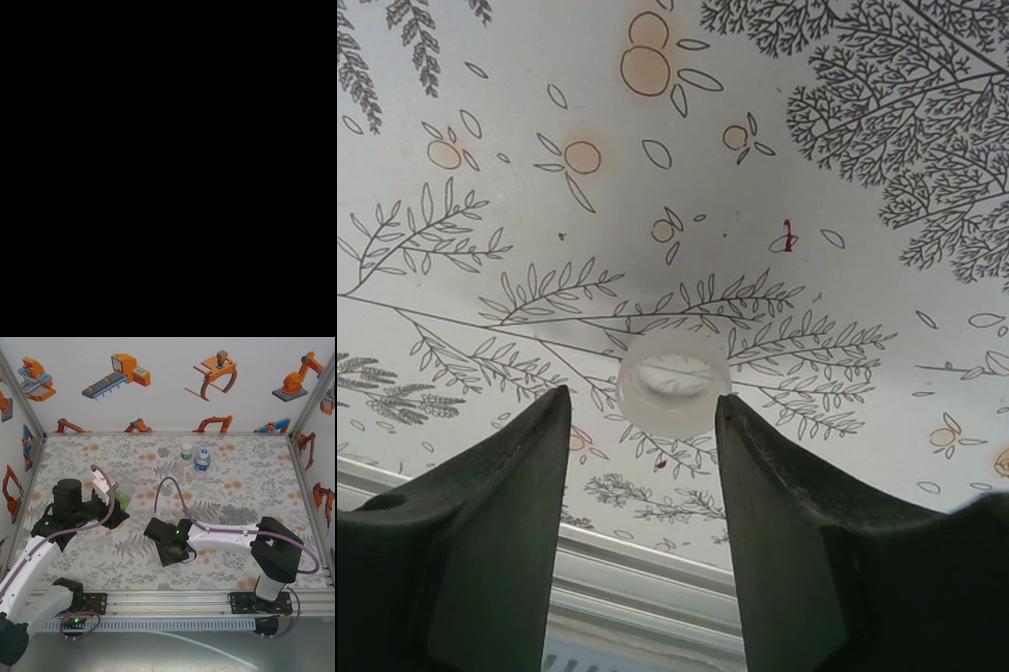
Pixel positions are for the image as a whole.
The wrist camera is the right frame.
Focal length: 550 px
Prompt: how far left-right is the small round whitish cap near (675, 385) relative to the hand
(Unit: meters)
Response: Right by 0.01 m

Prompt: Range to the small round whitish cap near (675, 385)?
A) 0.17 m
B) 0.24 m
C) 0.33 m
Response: A

